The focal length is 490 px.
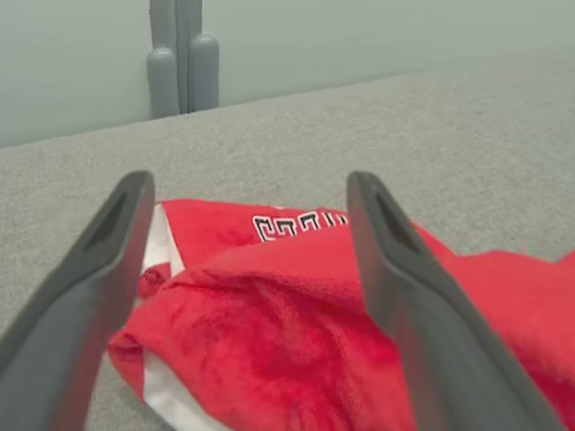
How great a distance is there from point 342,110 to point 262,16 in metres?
0.330

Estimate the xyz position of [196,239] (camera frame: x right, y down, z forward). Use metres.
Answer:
(-0.044, 0.011, 0.233)

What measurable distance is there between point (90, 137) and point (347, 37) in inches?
20.36

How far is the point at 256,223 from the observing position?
245 mm

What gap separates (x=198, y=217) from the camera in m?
0.241

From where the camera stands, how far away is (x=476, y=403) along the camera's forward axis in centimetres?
6.7

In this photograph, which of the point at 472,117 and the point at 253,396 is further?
the point at 472,117

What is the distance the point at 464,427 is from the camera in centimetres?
6.7

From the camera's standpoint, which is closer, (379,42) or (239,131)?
(239,131)

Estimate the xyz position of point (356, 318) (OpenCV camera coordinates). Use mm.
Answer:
(25, 38, 191)

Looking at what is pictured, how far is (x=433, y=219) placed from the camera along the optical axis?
1.026 ft

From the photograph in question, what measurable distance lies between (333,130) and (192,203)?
0.157 metres

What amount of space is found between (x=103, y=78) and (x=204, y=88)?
141 millimetres

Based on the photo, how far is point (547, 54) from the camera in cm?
49.0

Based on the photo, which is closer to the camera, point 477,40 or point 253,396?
point 253,396

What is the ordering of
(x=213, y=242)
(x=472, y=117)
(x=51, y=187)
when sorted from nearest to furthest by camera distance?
(x=213, y=242)
(x=51, y=187)
(x=472, y=117)

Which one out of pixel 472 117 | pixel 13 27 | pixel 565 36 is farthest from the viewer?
pixel 565 36

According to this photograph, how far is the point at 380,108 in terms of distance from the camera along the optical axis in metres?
0.397

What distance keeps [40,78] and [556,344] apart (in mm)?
587

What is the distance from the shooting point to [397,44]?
802mm

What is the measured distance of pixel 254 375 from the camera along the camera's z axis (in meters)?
0.195

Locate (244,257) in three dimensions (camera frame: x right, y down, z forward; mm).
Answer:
(-18, 16, 196)

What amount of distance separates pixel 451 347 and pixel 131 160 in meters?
0.284
